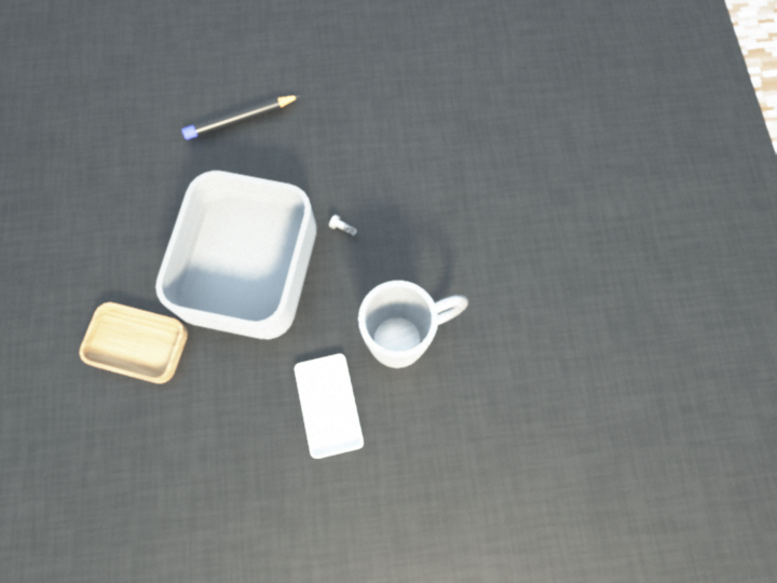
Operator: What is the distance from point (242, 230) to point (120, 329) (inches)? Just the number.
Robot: 7
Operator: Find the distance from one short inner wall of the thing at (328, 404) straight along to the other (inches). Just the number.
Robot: 4
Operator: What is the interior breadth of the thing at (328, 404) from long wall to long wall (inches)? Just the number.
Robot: 2
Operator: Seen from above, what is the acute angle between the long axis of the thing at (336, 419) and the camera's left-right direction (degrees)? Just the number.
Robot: 77
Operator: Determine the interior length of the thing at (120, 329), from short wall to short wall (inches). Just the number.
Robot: 4
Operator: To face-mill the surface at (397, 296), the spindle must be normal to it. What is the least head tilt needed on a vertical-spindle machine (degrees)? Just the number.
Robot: 87
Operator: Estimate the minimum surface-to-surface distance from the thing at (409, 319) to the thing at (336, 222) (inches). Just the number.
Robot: 4
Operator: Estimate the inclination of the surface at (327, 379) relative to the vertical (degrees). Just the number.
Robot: 90
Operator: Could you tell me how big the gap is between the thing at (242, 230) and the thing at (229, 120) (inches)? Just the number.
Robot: 3
